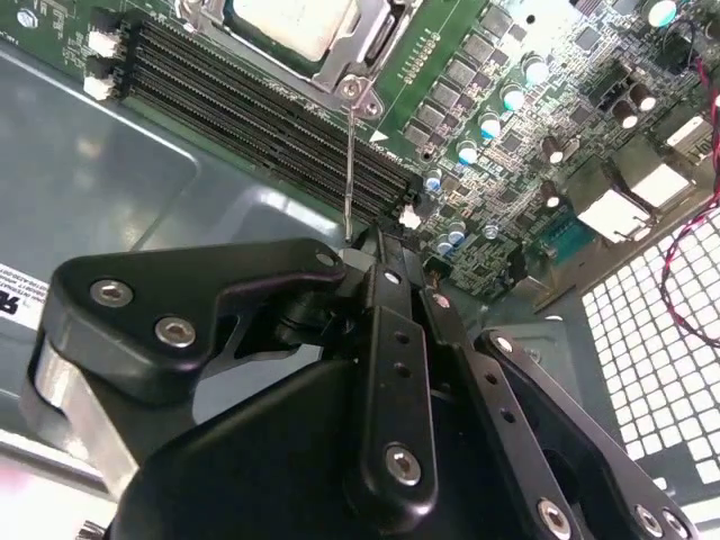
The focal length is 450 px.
Give an estimate of the distance between the point at [468, 27] and the cpu cover at pixel [359, 48]. Answer in a sentence. A straight line from the point at [468, 27] to the cpu cover at pixel [359, 48] would be 1.6 inches long.
Of the point at [92, 431] and the cpu cover at pixel [359, 48], which is a longer way from the camera? Answer in a sentence. Looking at the point at [92, 431] and the cpu cover at pixel [359, 48], the one further back is the cpu cover at pixel [359, 48].
Estimate the distance that separates the point at [282, 102] and the point at [354, 262]. Answer in a sentence. Measured point to point, the point at [282, 102] and the point at [354, 262] are 4.2 inches apart.
How big is the depth gap between the point at [234, 114] and the point at [354, 262]? Answer in a sentence. Behind the point at [354, 262], at a greater camera distance, sits the point at [234, 114], by 3.1 inches.
Tell me by how much the point at [468, 27] is farther from the camera than the point at [92, 313]. Answer in a sentence. The distance from the camera to the point at [468, 27] minus the distance to the point at [92, 313] comes out to 4.0 inches.
the depth at the point at [282, 102]? Answer in a sentence. The point at [282, 102] sits 7.7 inches from the camera.
Estimate the camera's range to the point at [288, 60]. Answer in a sentence. Relative to the camera, the point at [288, 60] sits at a depth of 7.1 inches.
Straight-line distance, the point at [92, 431] to the point at [92, 313]? Answer in a sentence. The point at [92, 431] and the point at [92, 313] are 0.7 inches apart.
